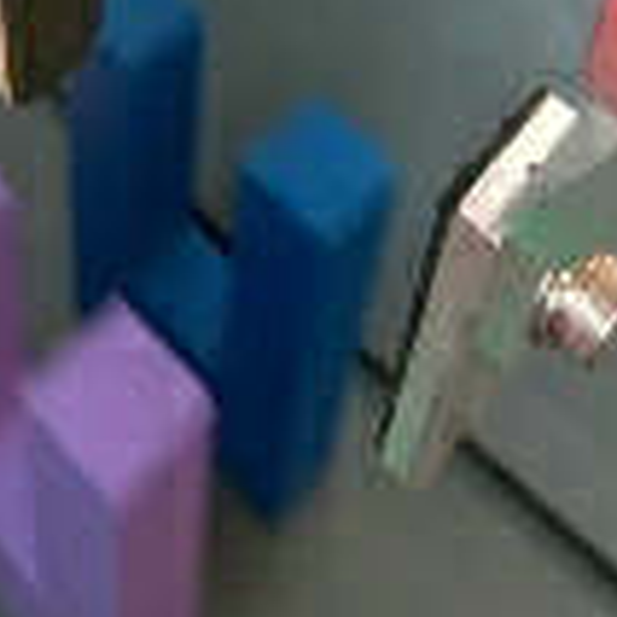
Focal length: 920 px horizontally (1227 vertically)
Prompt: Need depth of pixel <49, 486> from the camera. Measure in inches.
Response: The camera is 7.8in from pixel <49, 486>.

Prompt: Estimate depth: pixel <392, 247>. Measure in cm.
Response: Approximately 34.1cm.

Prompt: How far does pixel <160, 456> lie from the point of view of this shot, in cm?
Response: Estimated at 18.8cm.

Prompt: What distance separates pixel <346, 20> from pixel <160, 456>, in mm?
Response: ~192mm

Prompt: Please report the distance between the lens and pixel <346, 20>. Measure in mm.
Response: Roughly 345mm from the viewpoint.

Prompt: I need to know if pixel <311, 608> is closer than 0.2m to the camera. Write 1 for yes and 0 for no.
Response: 0

